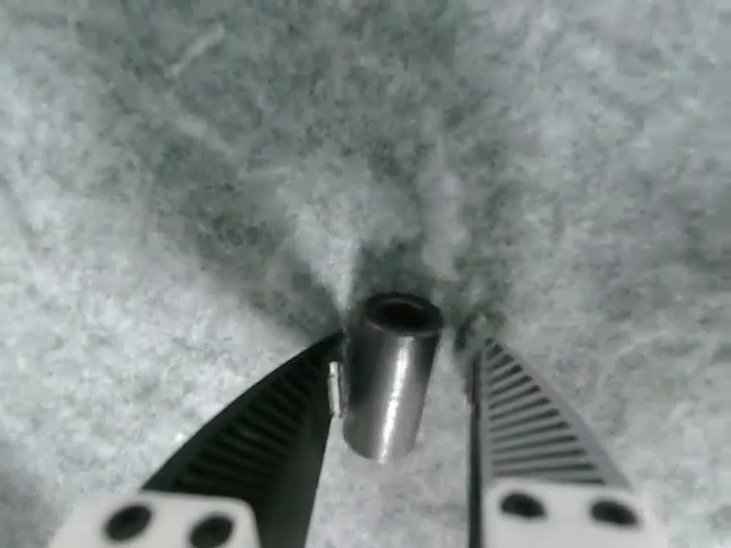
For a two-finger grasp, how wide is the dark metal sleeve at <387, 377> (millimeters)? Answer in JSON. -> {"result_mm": 20}
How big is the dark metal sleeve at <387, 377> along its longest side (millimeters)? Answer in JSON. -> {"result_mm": 39}
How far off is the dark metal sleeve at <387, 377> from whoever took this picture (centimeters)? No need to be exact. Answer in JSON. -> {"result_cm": 11}
